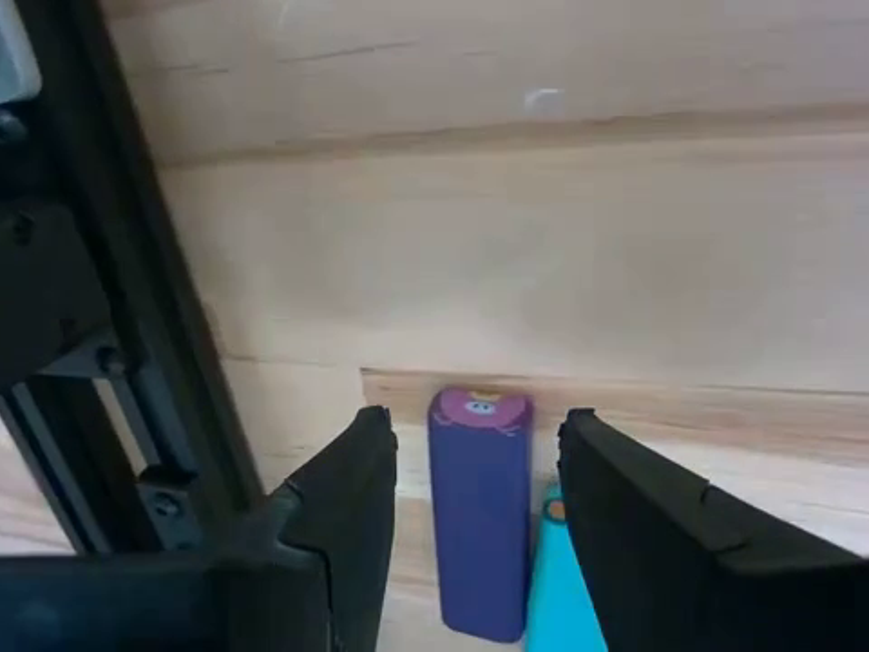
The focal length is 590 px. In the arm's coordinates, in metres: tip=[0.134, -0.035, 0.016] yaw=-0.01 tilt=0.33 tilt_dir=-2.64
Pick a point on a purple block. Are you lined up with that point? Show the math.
Purple block: at (478, 419)
Going straight down, the gripper lands at: (509, 345)
Error right in the picture: about -0.004 m
Error up in the picture: about -0.015 m
Picture right, in the arm's axes = (cos(yaw), sin(yaw)) = (cos(-0.01), sin(-0.01)) = (1.000, -0.010)
Picture up, in the arm's axes = (-sin(yaw), cos(yaw)) = (0.010, 1.000)
Move = error right * picture right + error up * picture up = -0.004 * (1.000, -0.010) + (-0.015) * (0.010, 1.000) = (-0.004, -0.015) m
New position = tip + move = (0.134, -0.035) + (-0.004, -0.015) = (0.130, -0.050) m
Length of the move = sqrt((-0.004)^2 + (-0.015)^2) = 0.016 m
Lined up (within 0.02 m)? 0.016 < 0.02, so yes
